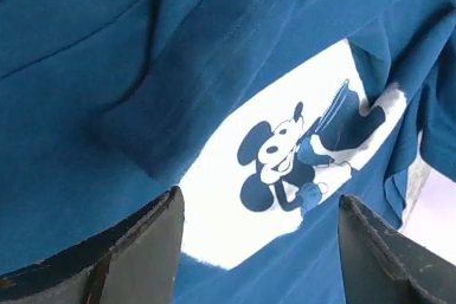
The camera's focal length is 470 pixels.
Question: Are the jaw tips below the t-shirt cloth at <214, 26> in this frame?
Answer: Yes.

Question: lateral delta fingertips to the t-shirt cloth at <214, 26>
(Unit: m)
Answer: From here, 0.019 m to the left.

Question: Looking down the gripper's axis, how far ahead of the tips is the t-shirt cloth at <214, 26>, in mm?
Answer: The t-shirt cloth at <214, 26> is 65 mm ahead.

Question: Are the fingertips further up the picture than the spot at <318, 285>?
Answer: Yes.

